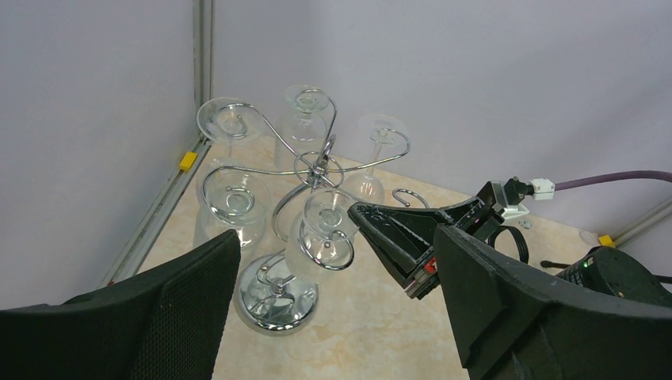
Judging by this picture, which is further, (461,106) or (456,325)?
(461,106)

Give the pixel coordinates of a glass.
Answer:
(317, 246)

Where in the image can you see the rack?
[278, 297]

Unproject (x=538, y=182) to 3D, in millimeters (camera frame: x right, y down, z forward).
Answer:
(192, -7, 331)

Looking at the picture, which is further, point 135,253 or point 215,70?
point 215,70

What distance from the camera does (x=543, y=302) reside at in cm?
7.1

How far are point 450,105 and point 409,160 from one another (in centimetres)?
17.9

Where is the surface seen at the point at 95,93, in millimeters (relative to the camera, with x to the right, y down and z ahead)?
(-315, -123, 433)

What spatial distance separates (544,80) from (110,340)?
83.5 cm

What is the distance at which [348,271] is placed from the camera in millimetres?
680

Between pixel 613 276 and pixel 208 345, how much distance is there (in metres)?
0.245

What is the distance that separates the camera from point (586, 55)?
664 mm

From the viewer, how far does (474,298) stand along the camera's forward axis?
0.107 m

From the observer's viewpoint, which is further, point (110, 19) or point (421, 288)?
point (110, 19)

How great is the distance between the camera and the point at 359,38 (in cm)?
68.7

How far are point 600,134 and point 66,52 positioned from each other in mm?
988

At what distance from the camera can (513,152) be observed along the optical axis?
843 millimetres

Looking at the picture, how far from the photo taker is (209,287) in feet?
0.364

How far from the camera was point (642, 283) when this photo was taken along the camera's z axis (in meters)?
0.222
